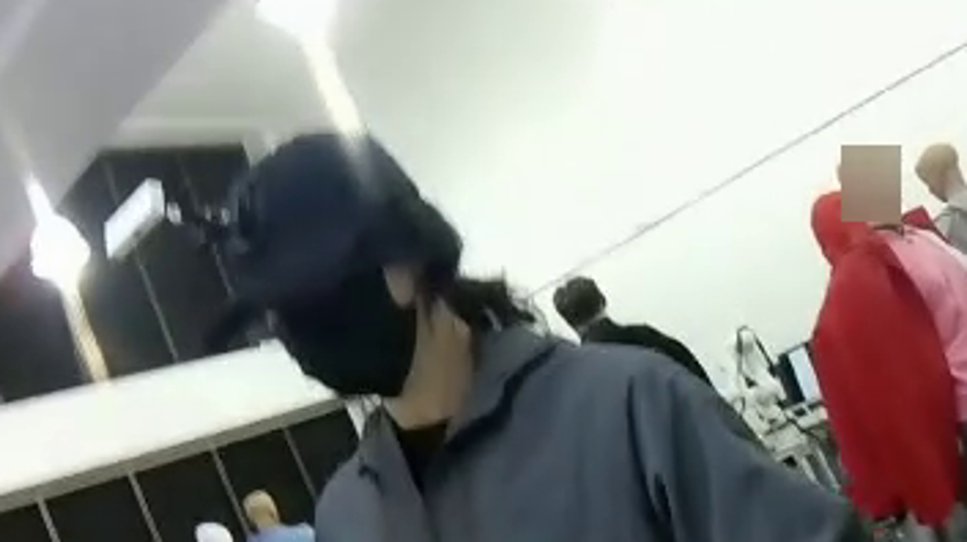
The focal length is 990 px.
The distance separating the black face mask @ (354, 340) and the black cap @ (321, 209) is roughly 12.0 cm.
